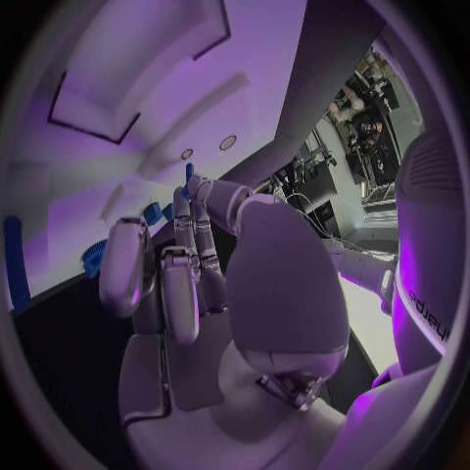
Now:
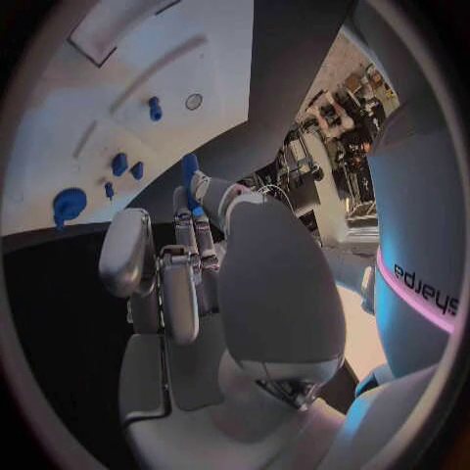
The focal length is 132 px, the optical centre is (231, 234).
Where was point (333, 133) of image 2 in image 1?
[344, 116]
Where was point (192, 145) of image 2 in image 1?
[220, 173]
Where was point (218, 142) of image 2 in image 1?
[244, 163]
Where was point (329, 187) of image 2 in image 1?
[344, 172]
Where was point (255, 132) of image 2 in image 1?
[278, 146]
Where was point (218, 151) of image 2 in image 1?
[243, 170]
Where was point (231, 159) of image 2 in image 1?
[254, 172]
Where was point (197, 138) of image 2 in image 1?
[225, 167]
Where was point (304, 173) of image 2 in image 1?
[318, 163]
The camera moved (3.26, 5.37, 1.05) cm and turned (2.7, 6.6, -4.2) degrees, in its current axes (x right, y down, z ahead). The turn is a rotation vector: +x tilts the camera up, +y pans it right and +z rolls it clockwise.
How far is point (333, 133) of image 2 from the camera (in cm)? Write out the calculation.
Match in image 1: (344, 116)
Lens distortion: too large to triangulate
Estimated depth ≈ 159.5 cm
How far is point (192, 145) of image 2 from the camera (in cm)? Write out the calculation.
Match in image 1: (220, 173)
Lens distortion: too large to triangulate
Estimated depth ≈ 21.8 cm
